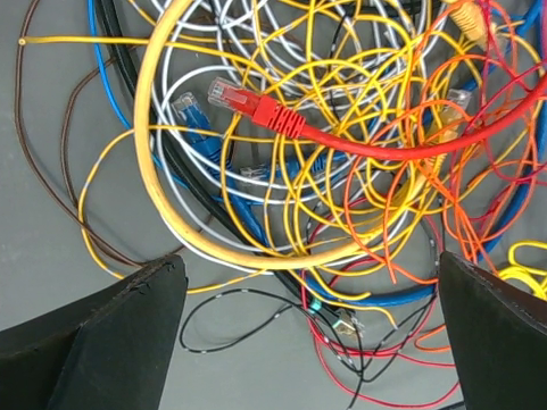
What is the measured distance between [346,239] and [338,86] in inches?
3.44

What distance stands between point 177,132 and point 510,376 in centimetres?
17.2

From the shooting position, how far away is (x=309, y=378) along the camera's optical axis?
0.908ft

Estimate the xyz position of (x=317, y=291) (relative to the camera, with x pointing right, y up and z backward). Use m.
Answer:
(0.026, -0.049, -0.253)

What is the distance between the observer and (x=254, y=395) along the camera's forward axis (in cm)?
27.0

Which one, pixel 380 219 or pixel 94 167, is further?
pixel 380 219

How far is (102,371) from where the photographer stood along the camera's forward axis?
0.310 ft

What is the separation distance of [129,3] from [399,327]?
9.36 inches

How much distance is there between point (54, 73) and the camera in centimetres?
20.4

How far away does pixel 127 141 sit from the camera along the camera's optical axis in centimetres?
21.8

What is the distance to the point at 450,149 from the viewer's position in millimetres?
226

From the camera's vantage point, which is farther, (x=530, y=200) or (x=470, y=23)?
(x=530, y=200)

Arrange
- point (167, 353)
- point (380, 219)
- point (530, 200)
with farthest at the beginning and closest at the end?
point (530, 200)
point (380, 219)
point (167, 353)

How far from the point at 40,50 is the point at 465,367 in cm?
20.8

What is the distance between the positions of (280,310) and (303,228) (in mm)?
52

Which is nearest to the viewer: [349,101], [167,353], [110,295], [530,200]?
[110,295]

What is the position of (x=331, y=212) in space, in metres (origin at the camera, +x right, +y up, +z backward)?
(0.032, -0.004, -0.245)

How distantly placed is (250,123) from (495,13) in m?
0.154

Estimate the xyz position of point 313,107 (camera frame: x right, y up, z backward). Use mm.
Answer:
(21, 50, -228)

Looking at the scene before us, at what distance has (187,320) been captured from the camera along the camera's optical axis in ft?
0.813

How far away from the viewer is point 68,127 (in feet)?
0.691

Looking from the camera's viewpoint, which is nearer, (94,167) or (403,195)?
(94,167)

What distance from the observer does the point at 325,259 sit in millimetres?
234
